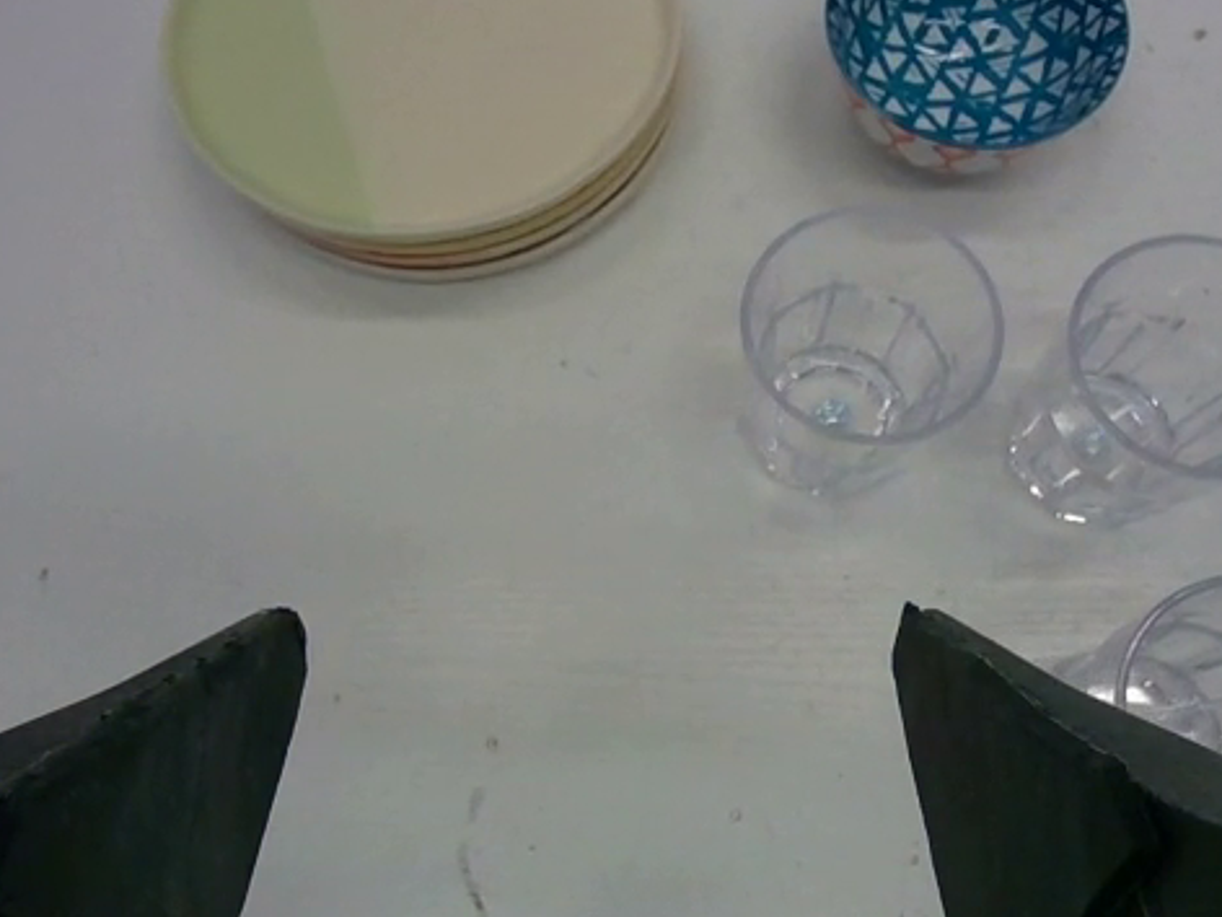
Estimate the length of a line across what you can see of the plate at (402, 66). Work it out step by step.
Real span ≈ 20.9 cm
Edge pixels: (166, 68), (674, 68)
Apparent span = 674 − 166 = 508 px
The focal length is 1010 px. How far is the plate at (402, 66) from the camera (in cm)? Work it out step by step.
Distance = focal length × real span ÷ apparent span = 1010 × 20.9 ÷ 508 = 41.6 cm
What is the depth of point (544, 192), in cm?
39.1
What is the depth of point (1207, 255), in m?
0.331
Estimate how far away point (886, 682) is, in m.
0.378
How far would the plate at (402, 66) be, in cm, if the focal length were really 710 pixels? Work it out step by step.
Distance = focal length × real span ÷ apparent span = 710 × 20.9 ÷ 508 = 29.2 cm
